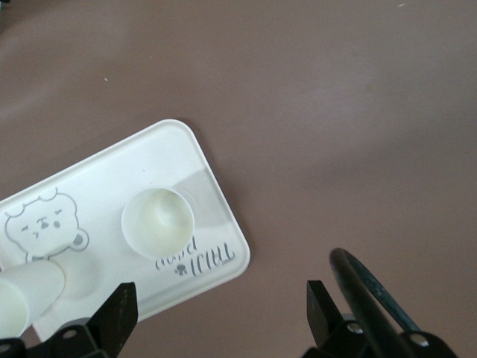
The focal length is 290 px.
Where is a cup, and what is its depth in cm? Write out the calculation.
Pixel: (158, 216)
Edge pixels: (122, 231), (193, 214)
Size in pixels = √((193 − 122)² + (231 − 214)²) = 73 px
True size ≈ 9.0 cm
Distance = focal length × true size / size in pixels = 290 × 9.0 / 73 = 35.8 cm
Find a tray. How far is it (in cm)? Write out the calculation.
Pixel: (68, 212)
Edge pixels: (78, 163), (154, 314)
Size in pixels = √((154 − 78)² + (314 − 163)²) = 169 px
True size ≈ 22.5 cm
Distance = focal length × true size / size in pixels = 290 × 22.5 / 169 = 38.6 cm
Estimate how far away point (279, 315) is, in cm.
39.0
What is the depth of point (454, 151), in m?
0.370
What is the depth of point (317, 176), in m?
0.375
